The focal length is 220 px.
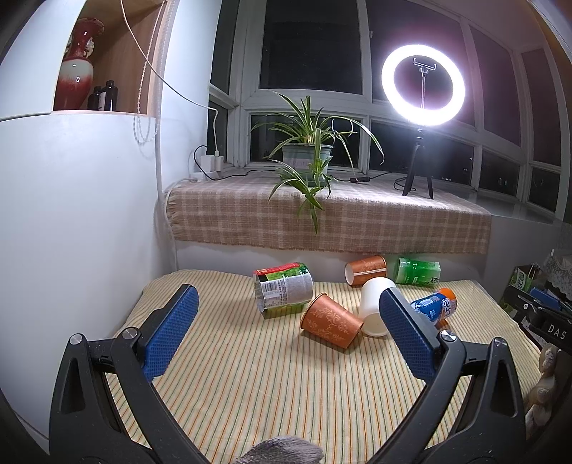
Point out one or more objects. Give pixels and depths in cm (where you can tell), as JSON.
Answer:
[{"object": "labelled cup", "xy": [284, 289], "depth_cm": 36.3}, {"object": "striped cloth", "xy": [250, 393], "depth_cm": 22.5}, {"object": "ring light", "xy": [424, 84]}, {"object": "orange cup", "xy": [331, 321], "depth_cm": 30.1}]

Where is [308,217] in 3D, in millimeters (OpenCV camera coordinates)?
(47, -18, 488)

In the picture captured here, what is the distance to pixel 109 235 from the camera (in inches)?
12.92

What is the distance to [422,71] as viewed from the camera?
42.4 centimetres

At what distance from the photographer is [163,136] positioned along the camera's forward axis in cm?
47.1

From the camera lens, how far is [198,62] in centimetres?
54.0

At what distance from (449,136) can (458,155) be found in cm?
14.6

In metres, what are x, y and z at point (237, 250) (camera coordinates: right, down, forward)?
(-0.121, 0.060, 0.530)

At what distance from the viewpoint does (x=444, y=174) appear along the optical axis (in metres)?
1.14

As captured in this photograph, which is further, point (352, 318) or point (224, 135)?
point (224, 135)

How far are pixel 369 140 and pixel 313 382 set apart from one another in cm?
116.7

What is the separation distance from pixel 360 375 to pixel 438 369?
271 mm

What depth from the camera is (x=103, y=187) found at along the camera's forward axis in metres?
0.30

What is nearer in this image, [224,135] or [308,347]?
[308,347]

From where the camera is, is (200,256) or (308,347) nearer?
(308,347)

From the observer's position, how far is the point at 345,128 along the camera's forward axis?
1117 millimetres

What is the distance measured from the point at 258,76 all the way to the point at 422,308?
1.26m

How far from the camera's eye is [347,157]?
117.2 cm
